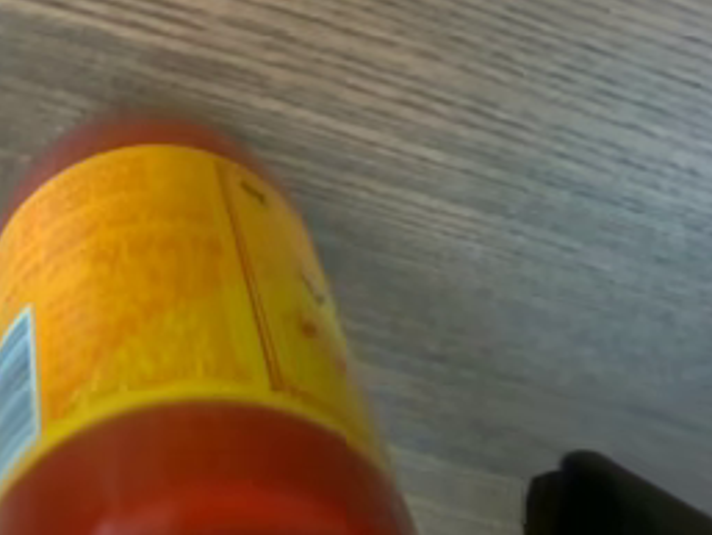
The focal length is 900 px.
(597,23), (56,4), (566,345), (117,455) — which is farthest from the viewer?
(566,345)

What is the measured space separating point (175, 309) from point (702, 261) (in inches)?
6.89

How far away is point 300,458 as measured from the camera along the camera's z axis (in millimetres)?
88

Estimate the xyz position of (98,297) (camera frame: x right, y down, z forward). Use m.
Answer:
(-0.032, 0.004, 0.108)

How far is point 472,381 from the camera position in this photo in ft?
0.789

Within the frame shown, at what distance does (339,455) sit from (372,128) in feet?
0.417

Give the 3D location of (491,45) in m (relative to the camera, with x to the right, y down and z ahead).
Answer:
(0.030, -0.051, 0.210)

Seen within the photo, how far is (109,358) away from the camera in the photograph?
97 millimetres

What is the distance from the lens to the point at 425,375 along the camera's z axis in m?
0.236

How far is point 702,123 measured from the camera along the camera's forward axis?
0.231 m

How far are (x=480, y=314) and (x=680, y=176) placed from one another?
5.8 cm

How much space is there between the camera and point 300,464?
0.287ft

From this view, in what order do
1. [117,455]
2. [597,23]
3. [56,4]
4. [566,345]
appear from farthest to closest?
1. [566,345]
2. [597,23]
3. [56,4]
4. [117,455]

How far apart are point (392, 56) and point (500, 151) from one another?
3.5 cm

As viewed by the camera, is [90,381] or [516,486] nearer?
[90,381]

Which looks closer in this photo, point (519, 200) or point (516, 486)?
point (519, 200)

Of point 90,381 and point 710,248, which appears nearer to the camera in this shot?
point 90,381

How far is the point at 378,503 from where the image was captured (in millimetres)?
93

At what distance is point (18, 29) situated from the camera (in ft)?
0.592

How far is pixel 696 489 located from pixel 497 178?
0.359 feet

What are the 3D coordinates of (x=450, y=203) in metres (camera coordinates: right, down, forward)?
(0.021, -0.015, 0.221)

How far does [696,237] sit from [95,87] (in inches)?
5.97

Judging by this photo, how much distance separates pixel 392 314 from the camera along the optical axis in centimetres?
22.8
